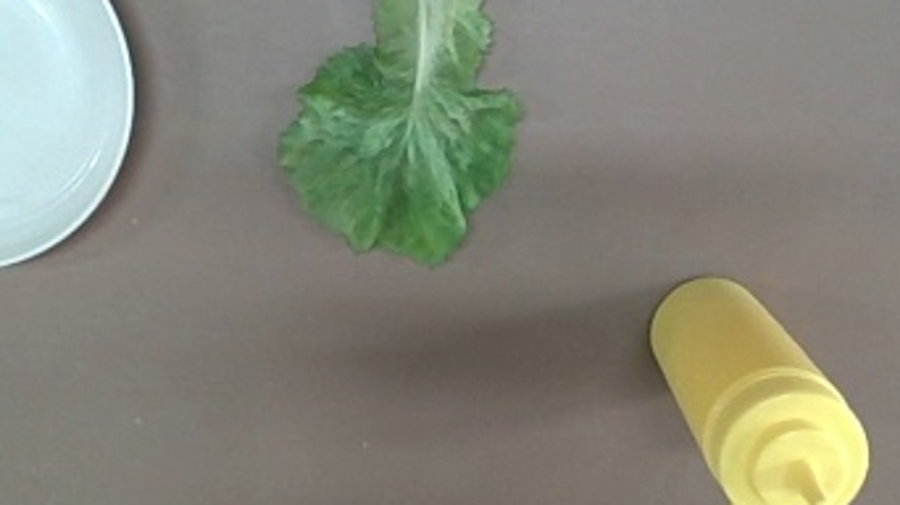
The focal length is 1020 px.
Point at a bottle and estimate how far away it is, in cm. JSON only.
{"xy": [780, 437], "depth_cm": 40.4}
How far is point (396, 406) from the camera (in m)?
0.58
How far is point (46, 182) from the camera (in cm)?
55.2
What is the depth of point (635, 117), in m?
0.55
